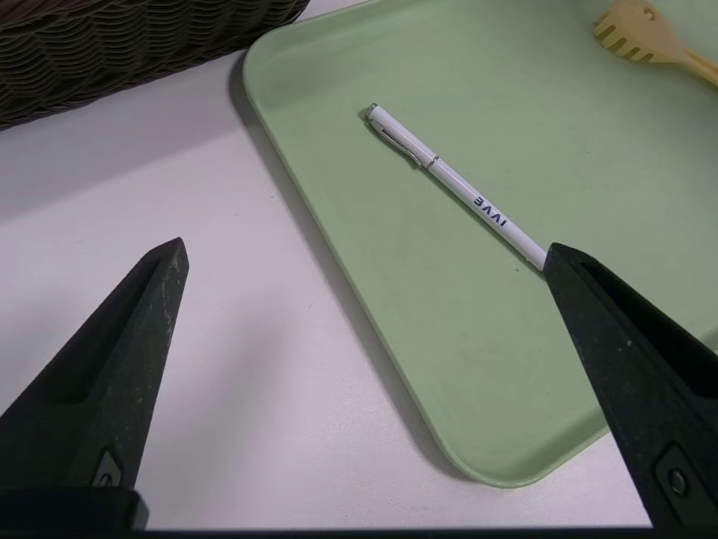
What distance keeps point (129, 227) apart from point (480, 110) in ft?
0.69

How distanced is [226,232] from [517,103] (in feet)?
0.63

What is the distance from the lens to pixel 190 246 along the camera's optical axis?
236 millimetres

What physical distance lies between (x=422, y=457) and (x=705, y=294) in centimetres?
18.9

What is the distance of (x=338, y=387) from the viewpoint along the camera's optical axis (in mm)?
228

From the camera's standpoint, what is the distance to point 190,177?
9.78 inches

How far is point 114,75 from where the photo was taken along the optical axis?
0.780 feet

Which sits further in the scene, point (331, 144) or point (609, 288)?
point (331, 144)

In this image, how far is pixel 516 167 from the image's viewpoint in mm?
286

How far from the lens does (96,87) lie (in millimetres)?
238

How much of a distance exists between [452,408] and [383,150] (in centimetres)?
14.2

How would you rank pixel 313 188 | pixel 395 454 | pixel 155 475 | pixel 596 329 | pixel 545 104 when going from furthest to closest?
pixel 545 104 > pixel 313 188 > pixel 395 454 > pixel 155 475 > pixel 596 329

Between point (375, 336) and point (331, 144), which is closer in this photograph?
point (375, 336)

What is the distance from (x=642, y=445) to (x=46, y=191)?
261 mm

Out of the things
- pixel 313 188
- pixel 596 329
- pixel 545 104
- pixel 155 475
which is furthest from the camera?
pixel 545 104

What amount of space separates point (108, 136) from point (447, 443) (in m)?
0.23

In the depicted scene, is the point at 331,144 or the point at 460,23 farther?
the point at 460,23

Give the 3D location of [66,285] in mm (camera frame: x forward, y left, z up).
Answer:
(218, 138, -8)

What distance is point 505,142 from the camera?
0.29 m

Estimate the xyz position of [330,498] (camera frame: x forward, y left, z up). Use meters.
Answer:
(0.211, 0.013, -0.101)

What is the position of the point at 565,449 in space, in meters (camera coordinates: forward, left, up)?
(0.233, -0.097, -0.085)

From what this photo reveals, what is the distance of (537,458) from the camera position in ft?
0.76

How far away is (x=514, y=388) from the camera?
242 millimetres
